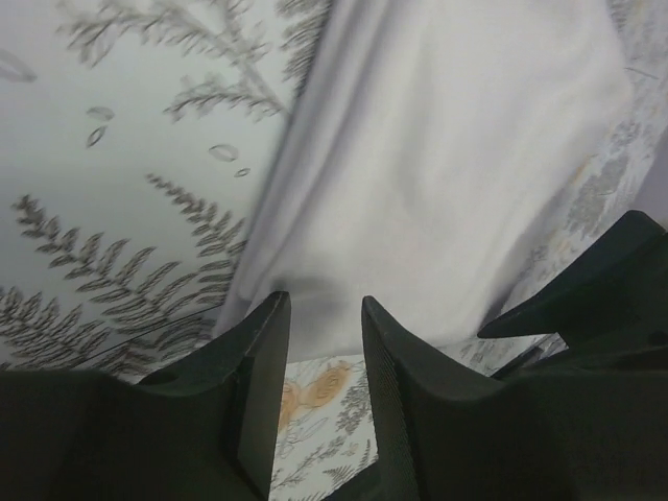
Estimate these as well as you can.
[request] what depth is the spot at pixel (55, 98) at
(in m)
[reply] 0.086 metres
[request] Which one is deeper in the image, the spot at pixel (321, 290) or the spot at pixel (253, 123)?
[reply] the spot at pixel (321, 290)
[request] What is the distance between the camera and the spot at pixel (614, 188)? (in m)
[reply] 0.482 metres
[request] Is it the case that the spot at pixel (531, 352) lies farther from the camera than the spot at pixel (571, 209)?
[reply] yes
[request] So how far away from us is the spot at pixel (378, 143) in this picture? (in m)
[reply] 0.145 metres
[request] Report the point-to-point distance between the spot at pixel (531, 352) and the spot at pixel (55, 98). (in m)
[reply] 0.603 metres
[request] need distance the spot at pixel (321, 290) to the spot at pixel (571, 209)
(in m)
[reply] 0.336 metres
